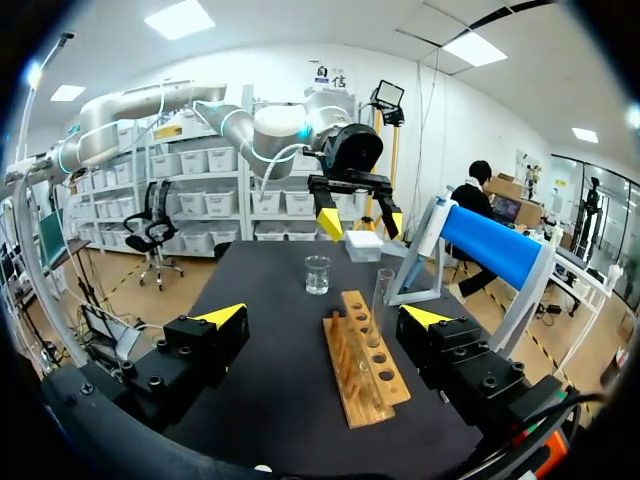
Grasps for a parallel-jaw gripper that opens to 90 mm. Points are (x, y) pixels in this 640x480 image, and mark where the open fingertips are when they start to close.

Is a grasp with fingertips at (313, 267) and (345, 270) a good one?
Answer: No

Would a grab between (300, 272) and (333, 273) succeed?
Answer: Yes

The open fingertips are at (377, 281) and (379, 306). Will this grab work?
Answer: Yes

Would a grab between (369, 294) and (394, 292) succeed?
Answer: Yes

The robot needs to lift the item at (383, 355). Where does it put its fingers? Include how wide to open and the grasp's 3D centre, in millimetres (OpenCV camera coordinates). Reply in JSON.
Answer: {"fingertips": [[363, 290], [393, 286]], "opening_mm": 42, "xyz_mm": [69, 70, 254]}

